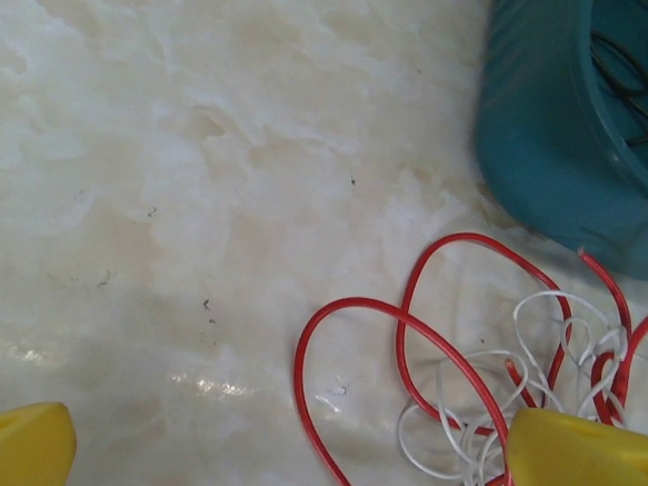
Relative to the jaws, the side-to-side position of the teal bin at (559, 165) is 0.101 m right.
To point right at the teal bin, the image-frame shift for the gripper is up.
The axial distance from the jaws to the teal bin is 0.094 m.
